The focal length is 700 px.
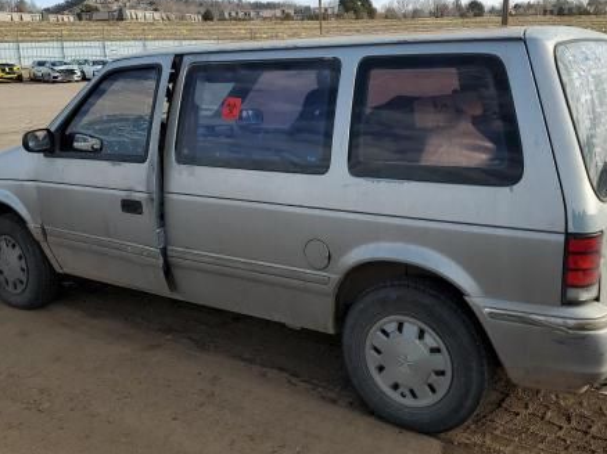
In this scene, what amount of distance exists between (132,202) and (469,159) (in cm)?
213

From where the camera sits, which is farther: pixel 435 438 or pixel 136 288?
pixel 136 288

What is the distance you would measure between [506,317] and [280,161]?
140 centimetres

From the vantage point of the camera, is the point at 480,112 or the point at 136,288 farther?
the point at 136,288

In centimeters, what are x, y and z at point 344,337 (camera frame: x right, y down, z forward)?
(21, 57, 359)

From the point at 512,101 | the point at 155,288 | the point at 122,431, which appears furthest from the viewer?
the point at 155,288

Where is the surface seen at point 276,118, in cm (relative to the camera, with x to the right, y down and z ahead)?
(-14, -58, 370)

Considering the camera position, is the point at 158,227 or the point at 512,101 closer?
the point at 512,101

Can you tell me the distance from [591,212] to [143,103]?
2700 millimetres

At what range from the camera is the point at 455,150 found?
3.15 metres

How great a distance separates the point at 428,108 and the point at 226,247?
4.54ft

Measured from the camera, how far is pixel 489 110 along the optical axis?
9.99 feet

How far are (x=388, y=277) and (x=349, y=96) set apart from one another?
91cm

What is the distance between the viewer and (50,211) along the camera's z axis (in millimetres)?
4794

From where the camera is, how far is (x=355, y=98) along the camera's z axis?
341 cm

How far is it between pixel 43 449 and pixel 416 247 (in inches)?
80.5

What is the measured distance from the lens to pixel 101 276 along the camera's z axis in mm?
4692

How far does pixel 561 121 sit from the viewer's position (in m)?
2.85

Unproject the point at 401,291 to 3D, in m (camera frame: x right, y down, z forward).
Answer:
(0.47, 0.31, 3.32)

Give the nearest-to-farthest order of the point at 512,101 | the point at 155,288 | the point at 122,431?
the point at 512,101 → the point at 122,431 → the point at 155,288

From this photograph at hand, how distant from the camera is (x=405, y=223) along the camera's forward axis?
126 inches

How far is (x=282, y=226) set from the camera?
3628mm

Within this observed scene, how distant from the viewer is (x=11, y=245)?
5225mm
